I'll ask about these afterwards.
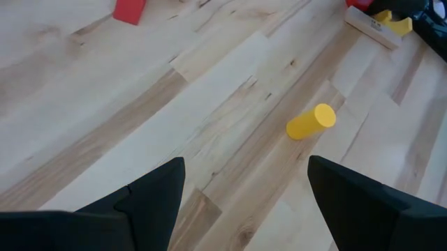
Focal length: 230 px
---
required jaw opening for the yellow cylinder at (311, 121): 3 cm.
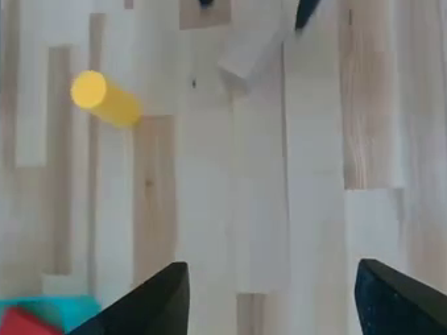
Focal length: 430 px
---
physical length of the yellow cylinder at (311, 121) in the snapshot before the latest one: 7 cm.
